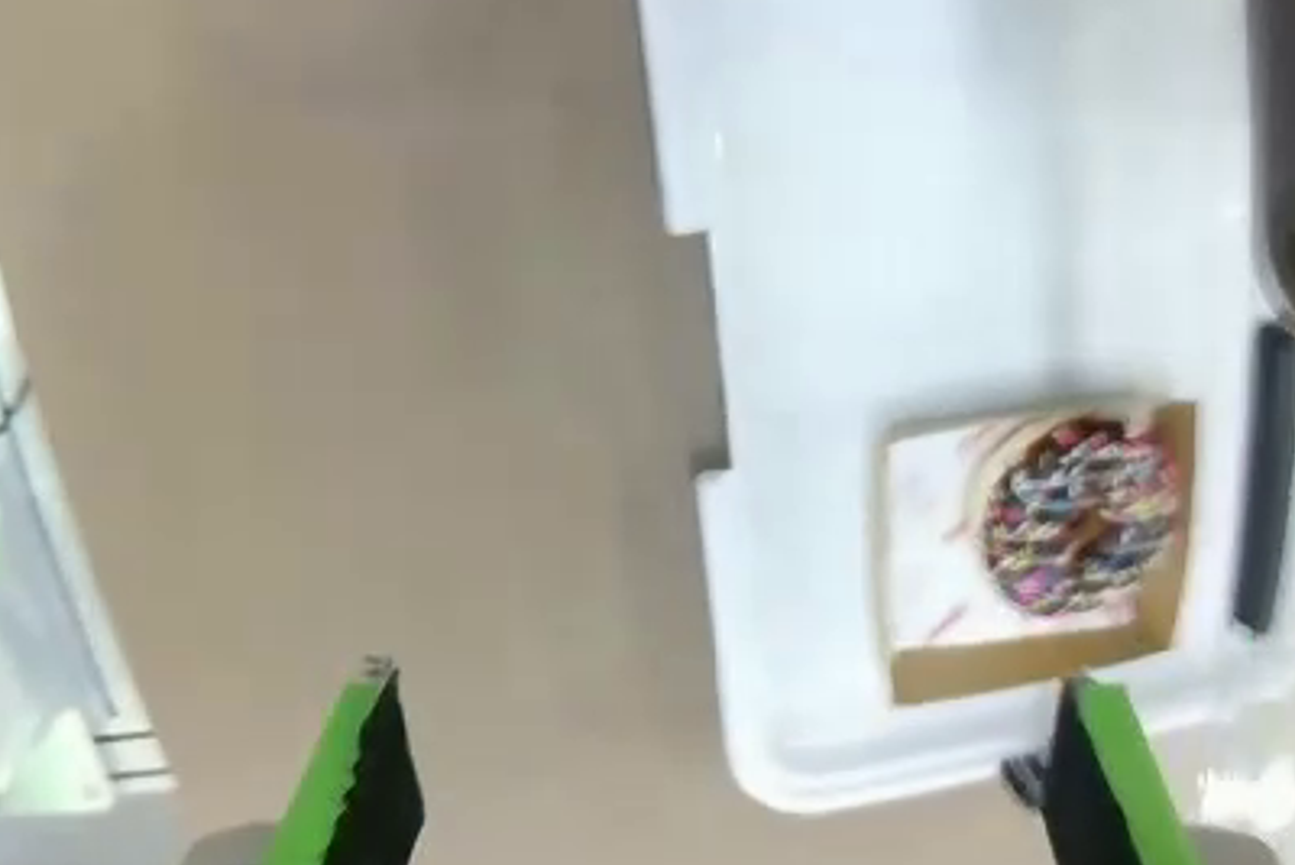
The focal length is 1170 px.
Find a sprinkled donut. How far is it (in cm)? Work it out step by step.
Location: (1086, 507)
Edge pixels: (1004, 593), (1155, 442)
Size in pixels = √((1155 − 1004)² + (593 − 442)²) = 214 px
Physical size ≈ 9.0 cm
Distance from the camera = focal length × physical size ÷ size in pixels = 1170 × 9.0 ÷ 214 = 49.2 cm
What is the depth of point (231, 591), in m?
0.481
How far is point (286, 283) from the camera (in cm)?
43.8
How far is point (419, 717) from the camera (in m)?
0.513
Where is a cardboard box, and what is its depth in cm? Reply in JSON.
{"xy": [1021, 649], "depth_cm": 51.4}
